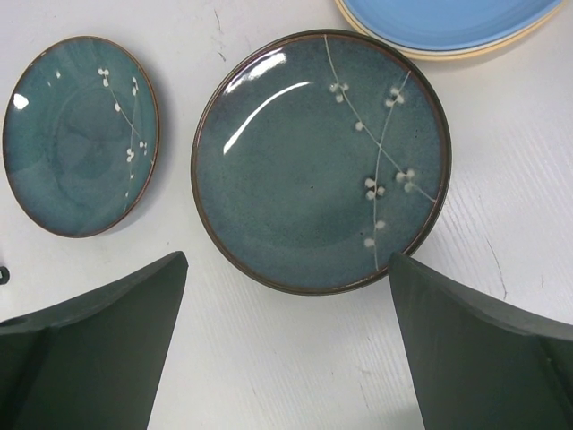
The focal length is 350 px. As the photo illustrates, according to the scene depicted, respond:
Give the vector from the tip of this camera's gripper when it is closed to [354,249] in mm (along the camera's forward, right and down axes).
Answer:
(144, 57, 7)

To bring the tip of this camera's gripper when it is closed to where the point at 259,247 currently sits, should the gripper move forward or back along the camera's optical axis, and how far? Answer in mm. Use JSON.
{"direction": "forward", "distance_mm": 163}

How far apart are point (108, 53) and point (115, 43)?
0.014 metres

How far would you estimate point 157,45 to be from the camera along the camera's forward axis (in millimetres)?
376

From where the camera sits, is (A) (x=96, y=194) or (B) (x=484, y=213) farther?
(A) (x=96, y=194)

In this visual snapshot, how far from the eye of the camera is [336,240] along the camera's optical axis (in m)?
0.301

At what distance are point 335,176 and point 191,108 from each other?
172 millimetres

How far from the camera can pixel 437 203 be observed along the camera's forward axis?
26.7 cm

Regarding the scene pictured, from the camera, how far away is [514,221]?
10.90 inches

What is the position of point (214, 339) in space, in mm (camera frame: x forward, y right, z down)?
(355, -75, 121)

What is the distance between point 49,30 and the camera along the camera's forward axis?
16.81 inches

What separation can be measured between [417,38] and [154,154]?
0.840 ft

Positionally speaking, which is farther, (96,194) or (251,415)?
(96,194)

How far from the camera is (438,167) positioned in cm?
26.7

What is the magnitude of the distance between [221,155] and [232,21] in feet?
0.470

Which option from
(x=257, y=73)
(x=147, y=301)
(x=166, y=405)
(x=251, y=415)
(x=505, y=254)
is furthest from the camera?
(x=166, y=405)

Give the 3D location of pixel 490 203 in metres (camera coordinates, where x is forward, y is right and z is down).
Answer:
(0.281, 0.164, -0.013)

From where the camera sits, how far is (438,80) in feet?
0.952

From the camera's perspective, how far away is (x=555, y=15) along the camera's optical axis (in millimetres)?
265

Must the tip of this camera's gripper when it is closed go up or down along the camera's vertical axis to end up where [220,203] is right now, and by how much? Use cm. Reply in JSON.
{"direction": "up", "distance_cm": 3.2}

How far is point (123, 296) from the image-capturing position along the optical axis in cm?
9.5

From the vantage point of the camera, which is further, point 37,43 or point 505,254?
point 37,43

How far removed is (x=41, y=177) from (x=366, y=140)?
36.6 centimetres

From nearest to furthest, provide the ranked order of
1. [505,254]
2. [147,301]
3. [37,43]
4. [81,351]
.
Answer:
[81,351], [147,301], [505,254], [37,43]

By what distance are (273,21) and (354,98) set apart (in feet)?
0.401

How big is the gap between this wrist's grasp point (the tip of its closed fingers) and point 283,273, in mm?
156

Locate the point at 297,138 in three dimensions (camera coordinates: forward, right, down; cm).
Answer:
(31.2, 0.9, -7.3)
